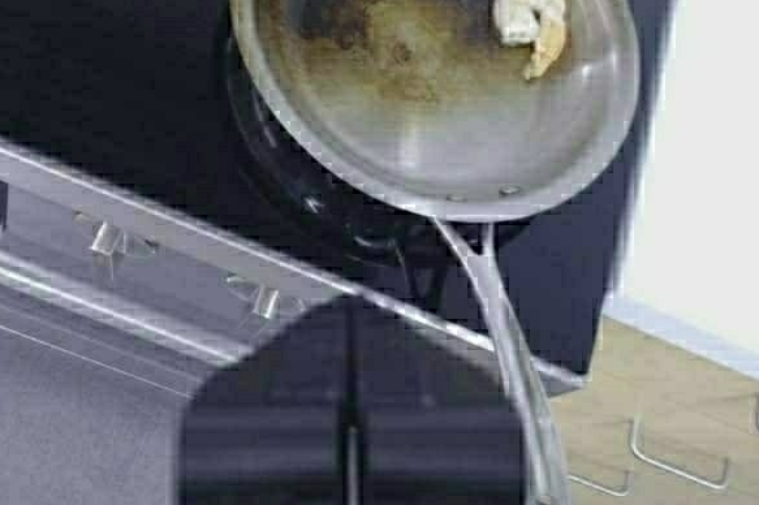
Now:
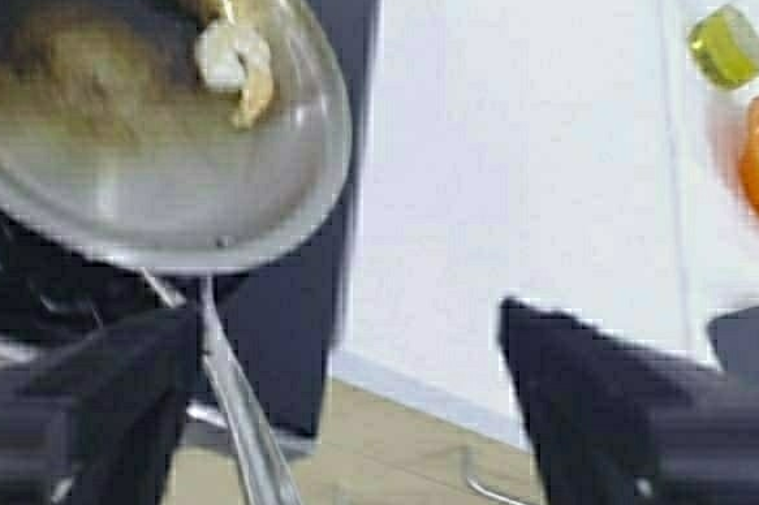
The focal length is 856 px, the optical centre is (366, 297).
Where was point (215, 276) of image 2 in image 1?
[497, 223]
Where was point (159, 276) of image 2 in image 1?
[449, 223]
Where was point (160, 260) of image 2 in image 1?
[450, 209]
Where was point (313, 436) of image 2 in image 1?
[584, 374]
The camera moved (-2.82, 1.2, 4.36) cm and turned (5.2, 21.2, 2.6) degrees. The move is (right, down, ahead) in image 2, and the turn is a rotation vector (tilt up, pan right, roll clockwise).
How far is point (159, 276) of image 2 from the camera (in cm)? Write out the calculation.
Match in image 1: (449, 223)
Lens distortion: small
Without the rotation = (449, 223) rotated by (-5.2, -21.2, -2.6) degrees = (124, 304)
Parallax in x = 124 - 159 = -35 px
Pixels from centre = 124 - 366 = -242 px
Depth = (focal length * move right - pixels from centre * move ahead) / parallax = (856 * (-2.82) - (-242) * 4.36) / (-35) = (-2413.92 - (-1055.12)) / (-35) = -1358.8 / (-35) = 38.8 cm
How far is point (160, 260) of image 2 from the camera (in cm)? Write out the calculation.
Match in image 1: (450, 209)
Lens distortion: small
Without the rotation = (450, 209) rotated by (-5.2, -21.2, -2.6) degrees = (125, 290)
Parallax in x = 125 - 160 = -35 px
Pixels from centre = 125 - 366 = -241 px
Depth = (focal length * move right - pixels from centre * move ahead) / parallax = (856 * (-2.82) - (-241) * 4.36) / (-35) = (-2413.92 - (-1050.76)) / (-35) = -1363.16 / (-35) = 38.9 cm
